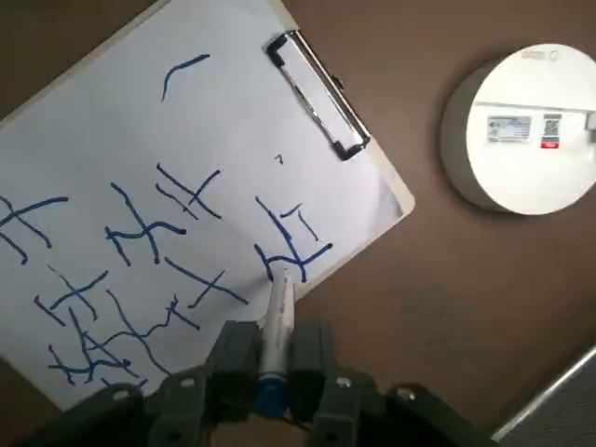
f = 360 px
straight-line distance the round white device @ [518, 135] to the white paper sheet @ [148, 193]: 10.5 inches
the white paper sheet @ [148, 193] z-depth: 9.9 inches
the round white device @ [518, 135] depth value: 10.1 inches
